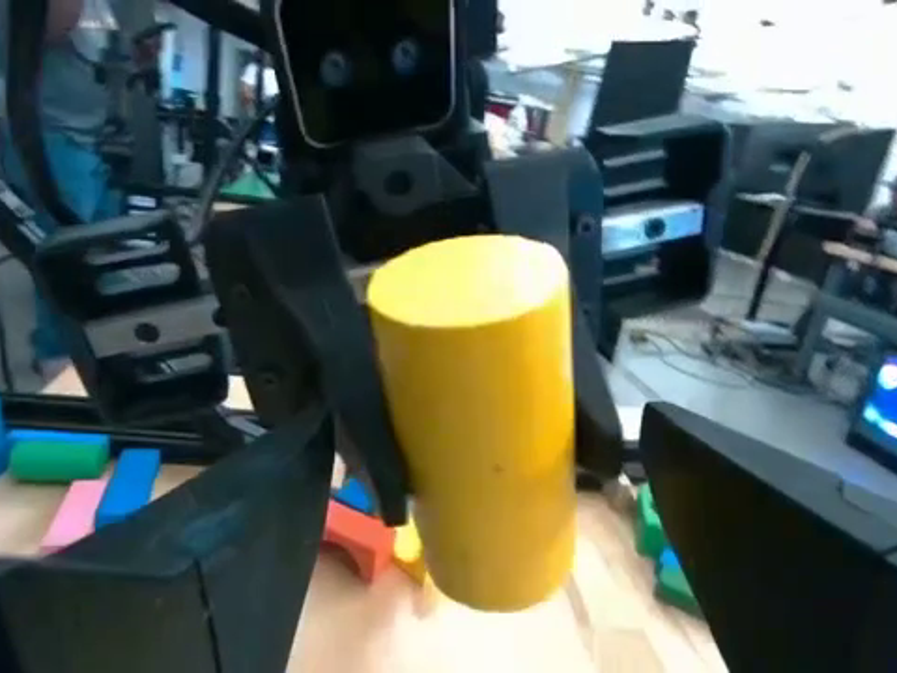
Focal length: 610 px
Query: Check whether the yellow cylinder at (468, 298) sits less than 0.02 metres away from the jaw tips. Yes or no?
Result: No.
